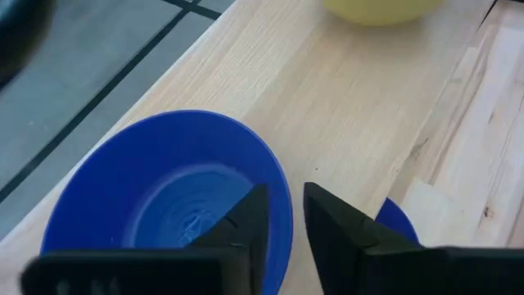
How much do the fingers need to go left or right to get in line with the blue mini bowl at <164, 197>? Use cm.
That's 7.1 cm to the left.

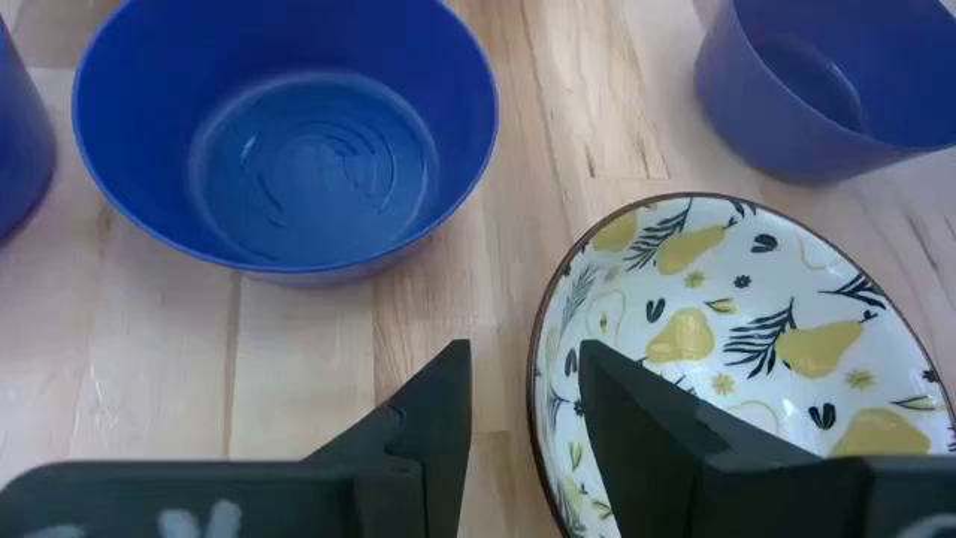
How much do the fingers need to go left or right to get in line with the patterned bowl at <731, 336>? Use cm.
That's 8.1 cm to the right.

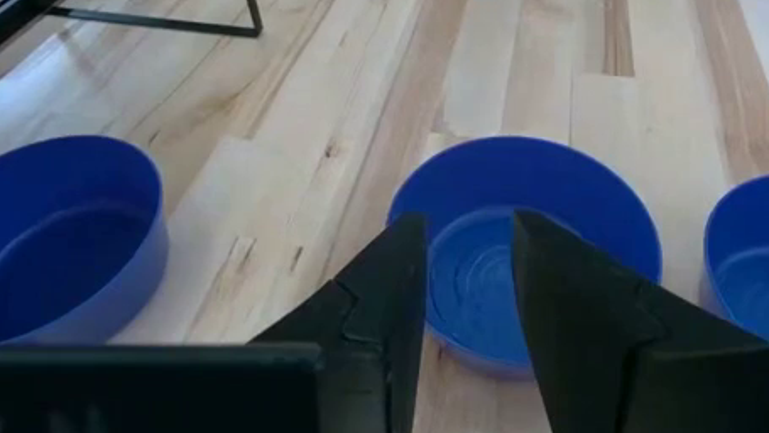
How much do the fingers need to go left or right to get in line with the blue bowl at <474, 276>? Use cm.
That's 1.5 cm to the right.

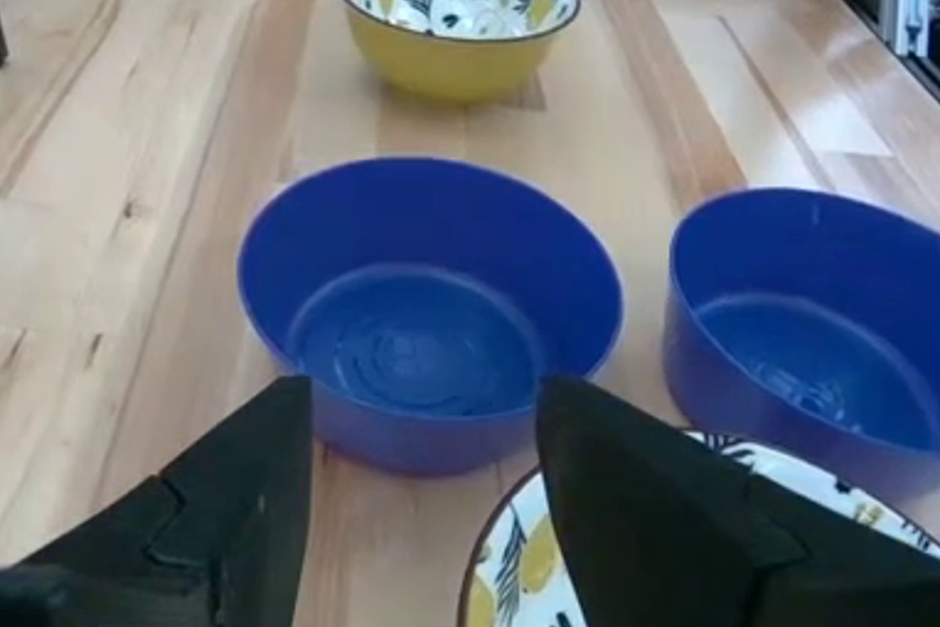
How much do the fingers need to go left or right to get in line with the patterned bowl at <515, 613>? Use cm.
That's 2.6 cm to the right.

